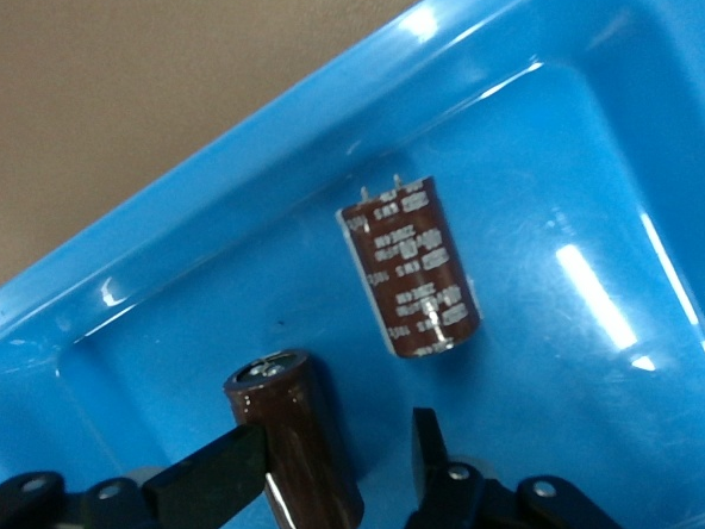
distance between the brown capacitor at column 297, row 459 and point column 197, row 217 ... 8.0 centimeters
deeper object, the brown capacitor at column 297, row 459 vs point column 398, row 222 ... The brown capacitor at column 297, row 459
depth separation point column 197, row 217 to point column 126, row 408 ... 5.0 centimeters
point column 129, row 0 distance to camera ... 15.2 centimeters
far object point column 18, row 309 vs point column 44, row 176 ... Point column 44, row 176
